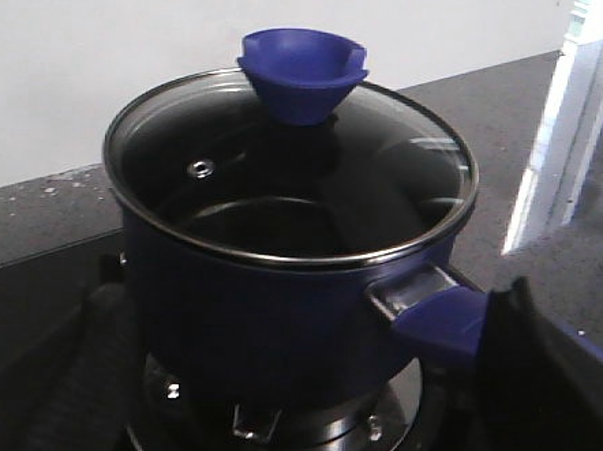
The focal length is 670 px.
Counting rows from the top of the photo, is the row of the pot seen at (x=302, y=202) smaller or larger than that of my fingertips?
smaller

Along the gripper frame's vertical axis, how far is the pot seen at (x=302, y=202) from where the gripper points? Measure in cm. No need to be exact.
down 4 cm

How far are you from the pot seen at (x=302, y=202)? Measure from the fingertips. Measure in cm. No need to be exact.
14 cm

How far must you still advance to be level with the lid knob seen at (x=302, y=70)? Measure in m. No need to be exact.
0.19 m

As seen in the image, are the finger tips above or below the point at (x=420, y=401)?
above

